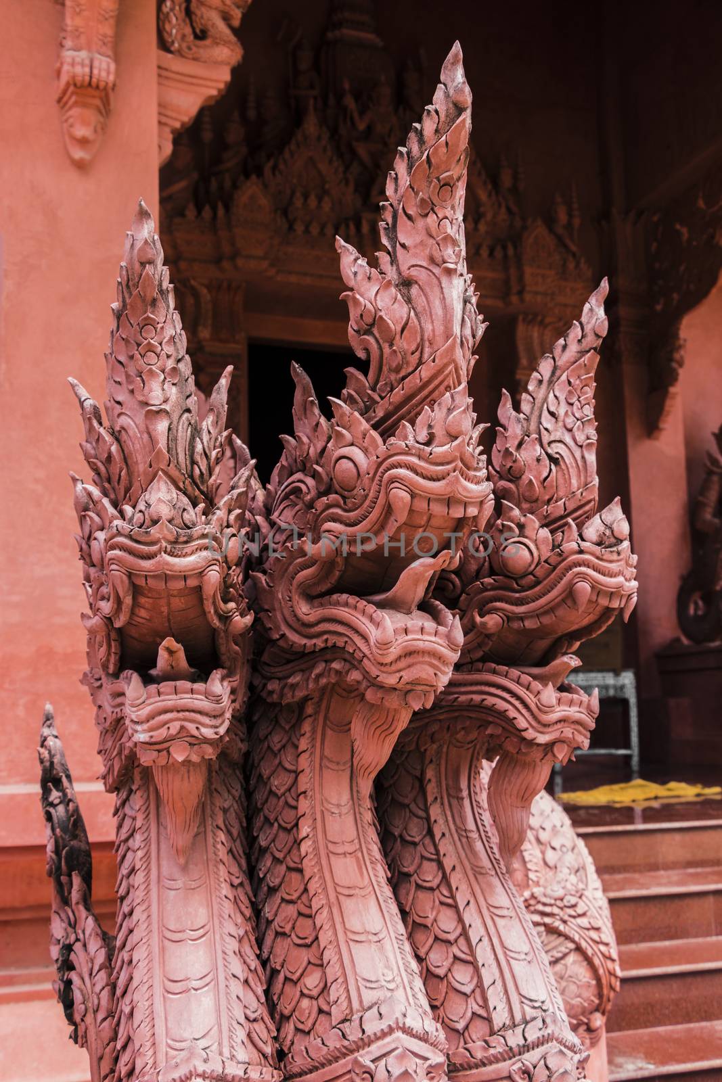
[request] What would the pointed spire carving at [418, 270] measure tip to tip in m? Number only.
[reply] 0.71
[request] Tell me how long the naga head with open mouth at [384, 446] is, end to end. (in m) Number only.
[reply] 1.14
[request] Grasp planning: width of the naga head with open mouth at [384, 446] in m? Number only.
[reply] 0.34
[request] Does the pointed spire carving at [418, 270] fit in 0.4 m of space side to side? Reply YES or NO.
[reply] YES
